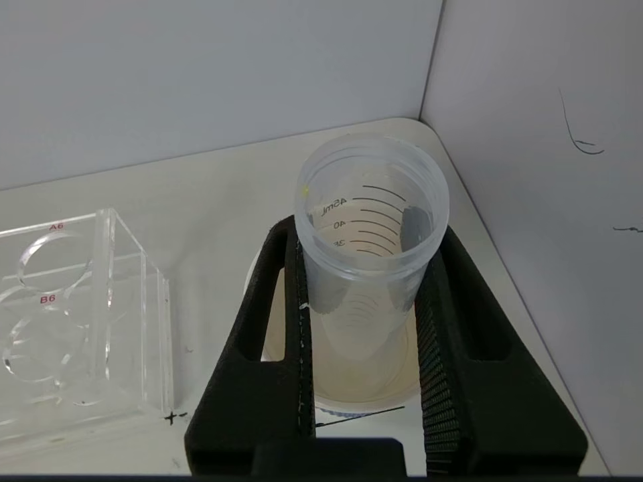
Which is at a greater distance from the camera, pixel [435, 28] or pixel [313, 245]?
Answer: pixel [435, 28]
Could you tell me how far apart pixel [435, 28] and pixel [368, 111] really are (millimetres)? Just the number.
Answer: 70
the depth at pixel [368, 111] (millimetres)? Just the number.
Answer: 317
Would you say pixel [61, 235] is behind pixel [57, 140], depth-wise, from the camera's view? Write 1 for yes and 0 for no.
Answer: 0
How far is pixel [313, 245] to pixel [61, 235] (millimetres)? Just the number.
Answer: 149
Which lies at the greater depth: pixel [80, 153] or pixel [276, 379]?
Answer: pixel [80, 153]
Find the distance between pixel [57, 140] and pixel [80, 153]. I need it in millimetres. Just the number.
Answer: 16
